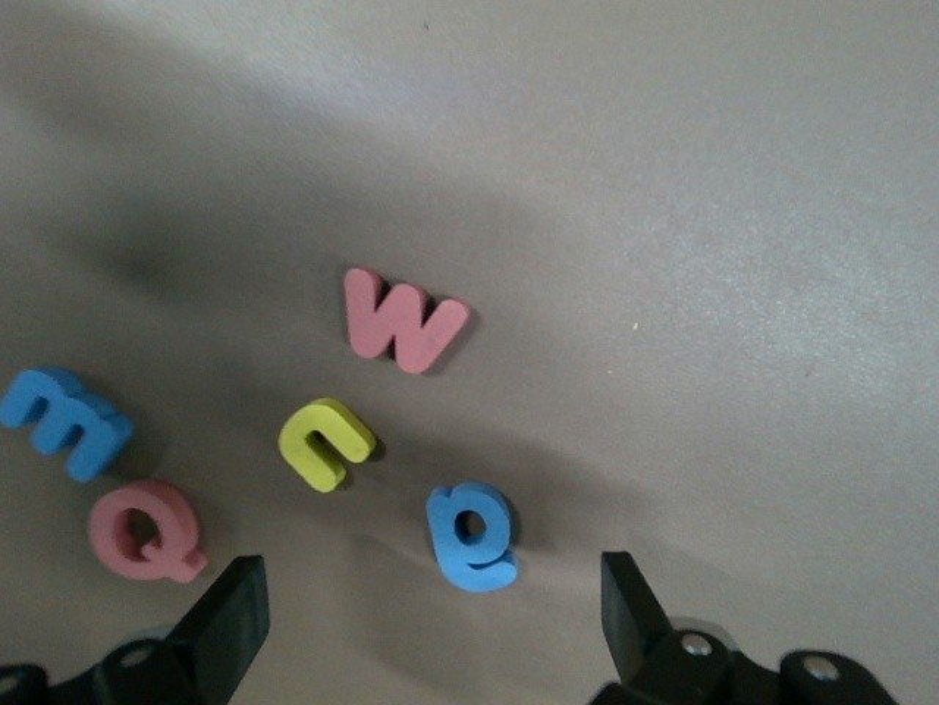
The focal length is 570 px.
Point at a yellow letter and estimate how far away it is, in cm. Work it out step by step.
Pixel: (326, 442)
Edge pixels: (296, 470), (353, 413)
Size in pixels = √((353 - 296)² + (470 - 413)²) = 81 px
Physical size ≈ 2.5 cm
Distance from the camera = focal length × physical size / size in pixels = 570 × 2.5 / 81 = 17.6 cm
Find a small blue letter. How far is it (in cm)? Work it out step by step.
Pixel: (473, 539)
Edge pixels: (462, 484), (485, 590)
Size in pixels = √((485 - 462)² + (590 - 484)²) = 108 px
Physical size ≈ 3.4 cm
Distance from the camera = focal length × physical size / size in pixels = 570 × 3.4 / 108 = 17.9 cm
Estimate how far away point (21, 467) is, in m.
0.191
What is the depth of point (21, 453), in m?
0.190
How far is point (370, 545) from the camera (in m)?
0.183
